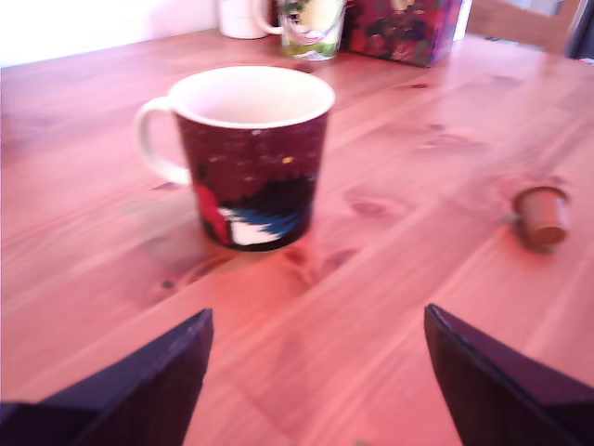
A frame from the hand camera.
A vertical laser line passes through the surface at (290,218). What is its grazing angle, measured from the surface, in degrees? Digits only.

7

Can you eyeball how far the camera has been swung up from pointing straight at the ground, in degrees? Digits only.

53

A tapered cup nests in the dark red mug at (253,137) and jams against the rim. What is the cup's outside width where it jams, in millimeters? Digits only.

77

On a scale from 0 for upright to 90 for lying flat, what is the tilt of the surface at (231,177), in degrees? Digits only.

7

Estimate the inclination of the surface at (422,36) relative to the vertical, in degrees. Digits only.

2

